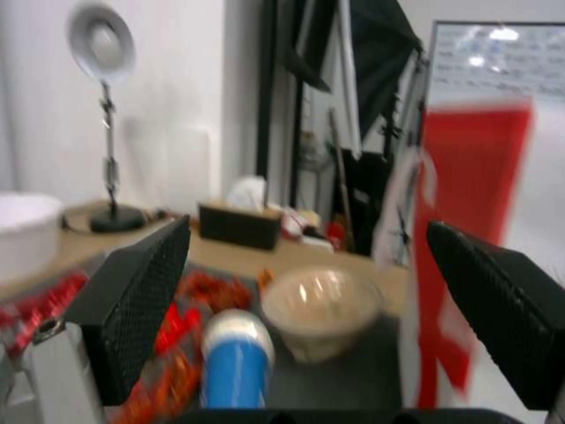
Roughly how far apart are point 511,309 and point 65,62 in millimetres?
1347

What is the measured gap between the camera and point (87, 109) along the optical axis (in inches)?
40.81

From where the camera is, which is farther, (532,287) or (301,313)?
(301,313)

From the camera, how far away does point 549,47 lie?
2068 millimetres

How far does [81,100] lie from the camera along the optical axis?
1.038 metres

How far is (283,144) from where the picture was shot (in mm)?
1365

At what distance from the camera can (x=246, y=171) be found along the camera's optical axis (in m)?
1.121

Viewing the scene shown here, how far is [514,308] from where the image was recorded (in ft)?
0.249

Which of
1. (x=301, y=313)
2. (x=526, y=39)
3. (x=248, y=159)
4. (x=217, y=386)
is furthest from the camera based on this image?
(x=526, y=39)

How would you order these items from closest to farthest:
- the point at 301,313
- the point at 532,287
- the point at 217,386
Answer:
the point at 532,287
the point at 217,386
the point at 301,313

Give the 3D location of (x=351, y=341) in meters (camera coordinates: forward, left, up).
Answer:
(0.457, -0.110, -0.157)

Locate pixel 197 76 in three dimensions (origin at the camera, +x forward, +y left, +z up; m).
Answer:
(0.897, 0.268, 0.319)

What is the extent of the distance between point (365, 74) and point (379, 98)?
0.127 meters

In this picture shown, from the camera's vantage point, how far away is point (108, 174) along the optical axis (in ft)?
2.846

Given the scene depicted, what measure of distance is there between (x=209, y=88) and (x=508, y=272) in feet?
3.002

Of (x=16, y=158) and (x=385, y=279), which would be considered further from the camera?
(x=16, y=158)

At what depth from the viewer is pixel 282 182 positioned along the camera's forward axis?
1454 mm

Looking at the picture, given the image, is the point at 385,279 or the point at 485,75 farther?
the point at 485,75

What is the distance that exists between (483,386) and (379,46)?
130.1 cm

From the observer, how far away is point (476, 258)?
0.091m

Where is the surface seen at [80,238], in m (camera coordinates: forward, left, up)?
(0.779, 0.557, -0.057)

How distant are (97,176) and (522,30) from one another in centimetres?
283.8

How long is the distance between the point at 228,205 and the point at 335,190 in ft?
7.455
